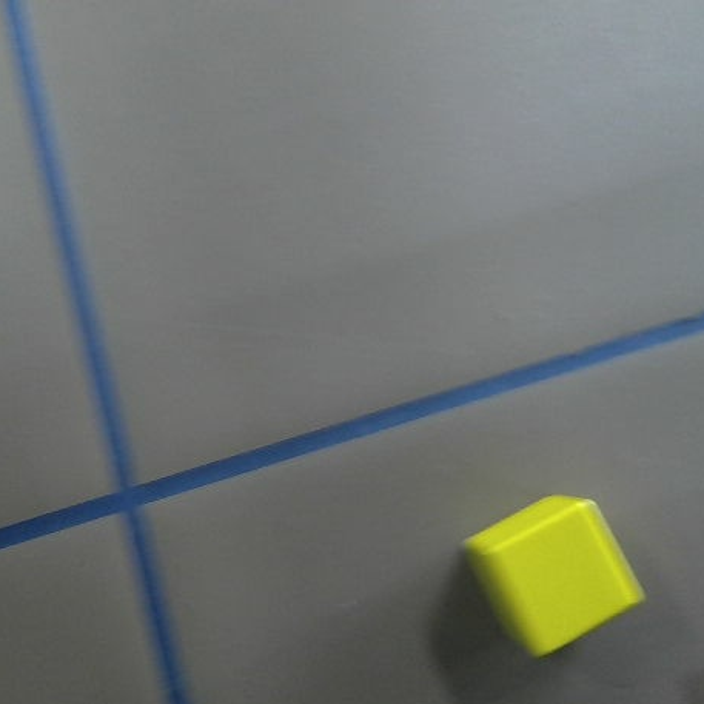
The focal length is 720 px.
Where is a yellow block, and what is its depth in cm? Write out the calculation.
Position in the image: (552, 569)
Opposite edges: (521, 512), (585, 631)
Size in the image = sqrt((585 - 521)**2 + (631 - 512)**2) = 135 px
Real size ~ 5.8 cm
Depth = focal length * real size / size in the image = 720 * 5.8 / 135 = 30.9 cm
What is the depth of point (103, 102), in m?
0.384
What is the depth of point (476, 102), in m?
0.388
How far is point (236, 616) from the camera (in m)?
0.348
